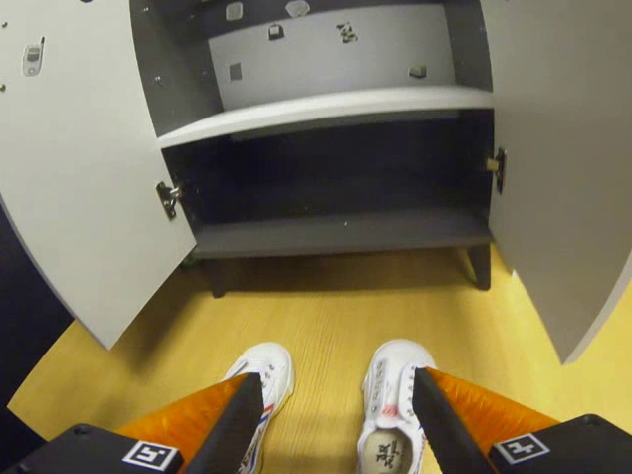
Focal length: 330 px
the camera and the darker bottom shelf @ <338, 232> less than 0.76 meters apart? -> Yep.
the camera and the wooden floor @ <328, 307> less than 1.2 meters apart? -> Yep.
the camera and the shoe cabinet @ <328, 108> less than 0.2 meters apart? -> Nope.
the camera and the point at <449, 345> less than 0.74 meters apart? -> Yep.
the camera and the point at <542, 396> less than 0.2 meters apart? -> Nope.
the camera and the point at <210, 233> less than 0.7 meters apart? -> Yep.
